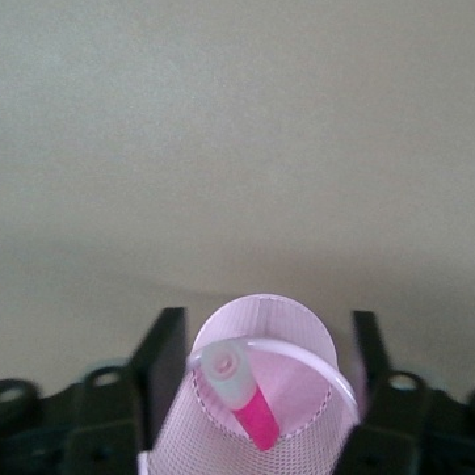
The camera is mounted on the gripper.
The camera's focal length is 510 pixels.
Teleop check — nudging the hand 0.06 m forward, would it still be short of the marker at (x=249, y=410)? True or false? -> false
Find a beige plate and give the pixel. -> The camera can't see the beige plate from here.
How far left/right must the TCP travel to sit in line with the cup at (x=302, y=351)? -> Best guess: 0.012 m right.
